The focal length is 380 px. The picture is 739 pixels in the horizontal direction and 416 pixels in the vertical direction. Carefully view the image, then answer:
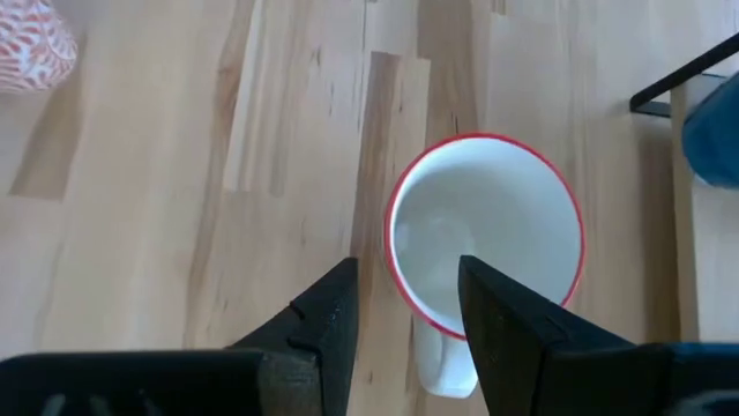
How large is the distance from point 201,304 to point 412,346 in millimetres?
136

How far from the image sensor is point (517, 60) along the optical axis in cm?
28.3

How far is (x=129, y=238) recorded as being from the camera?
234 millimetres

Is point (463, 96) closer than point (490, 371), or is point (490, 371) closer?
point (490, 371)

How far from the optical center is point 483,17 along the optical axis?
0.286 metres

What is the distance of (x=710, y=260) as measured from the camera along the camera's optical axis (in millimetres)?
225

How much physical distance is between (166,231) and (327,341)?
0.215m

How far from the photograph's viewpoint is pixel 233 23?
0.263m

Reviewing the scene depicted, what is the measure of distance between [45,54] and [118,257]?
12.7 centimetres

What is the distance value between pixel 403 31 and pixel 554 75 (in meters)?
0.120

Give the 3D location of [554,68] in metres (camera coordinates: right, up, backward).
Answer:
(0.137, 0.107, -0.286)

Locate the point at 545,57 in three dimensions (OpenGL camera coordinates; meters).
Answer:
(0.130, 0.116, -0.286)

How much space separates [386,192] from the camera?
25.6 centimetres

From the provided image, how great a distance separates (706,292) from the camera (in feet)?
0.728

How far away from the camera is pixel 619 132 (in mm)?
283

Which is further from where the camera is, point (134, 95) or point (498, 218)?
point (134, 95)

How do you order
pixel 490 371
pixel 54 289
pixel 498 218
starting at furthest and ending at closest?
pixel 54 289 > pixel 498 218 > pixel 490 371

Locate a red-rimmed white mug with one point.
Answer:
(485, 245)
